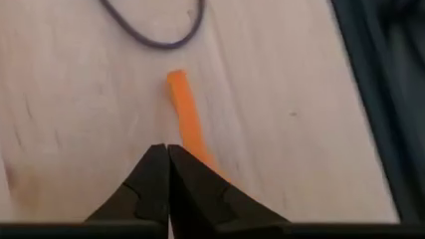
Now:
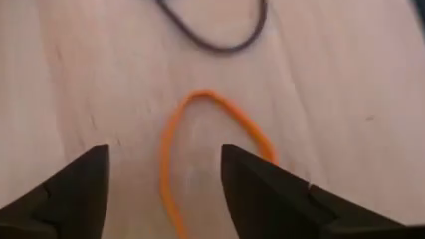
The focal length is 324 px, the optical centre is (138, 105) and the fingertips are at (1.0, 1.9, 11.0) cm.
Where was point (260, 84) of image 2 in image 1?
[196, 81]
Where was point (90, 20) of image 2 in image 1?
[29, 11]
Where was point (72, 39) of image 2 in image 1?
[9, 30]
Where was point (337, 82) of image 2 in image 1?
[266, 81]
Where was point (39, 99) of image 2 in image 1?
out of view
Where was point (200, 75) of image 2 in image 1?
[140, 71]
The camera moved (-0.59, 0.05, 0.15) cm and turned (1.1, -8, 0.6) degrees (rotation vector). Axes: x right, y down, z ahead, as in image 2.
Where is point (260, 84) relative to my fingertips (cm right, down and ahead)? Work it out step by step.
In image 1: (196, 81)
Lens distortion: small
Without the rotation = (196, 81) rotated by (-1.1, 8, -0.6) degrees = (244, 86)
Parallax in x = 244 - 260 = -16 px
Pixels from centre = 244 - 138 = 106 px
Depth = (focal length * move right - pixels from centre * move ahead) / parallax = (324 * (-0.59) - 106 * 0.15) / (-16) = (-191.16 - 15.9) / (-16) = -207.06 / (-16) = 12.9 cm
Right of the camera = (x - centre x) * depth / focal length = (260 - 138) * 12.9 / 324 = 4.9 cm
Down from the camera = (y - centre y) * depth / focal length = (84 - 105) * 12.9 / 324 = -0.8 cm
Offset = (right, down, depth) - fingertips = (4.9, -0.8, 12.9) - (1.0, 1.9, 11.0) = (3.9, -2.7, 1.9) cm
Would closing now pinch that exact spot? no
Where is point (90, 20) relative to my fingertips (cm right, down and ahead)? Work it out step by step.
In image 1: (29, 11)
Lens distortion: small
Without the rotation = (29, 11) rotated by (-1.1, 8, -0.6) degrees = (77, 22)
Parallax in x = 77 - 90 = -13 px
Pixels from centre = 77 - 138 = -61 px
Depth = (focal length * move right - pixels from centre * move ahead) / parallax = (324 * (-0.59) - (-61) * 0.15) / (-13) = (-191.16 - (-9.15)) / (-13) = -182.01 / (-13) = 14.0 cm
Right of the camera = (x - centre x) * depth / focal length = (90 - 138) * 14.0 / 324 = -2.1 cm
Down from the camera = (y - centre y) * depth / focal length = (20 - 105) * 14.0 / 324 = -3.7 cm
Offset = (right, down, depth) - fingertips = (-2.1, -3.7, 14.0) - (1.0, 1.9, 11.0) = (-3.1, -5.6, 3.0) cm
Would closing now pinch that exact spot? no
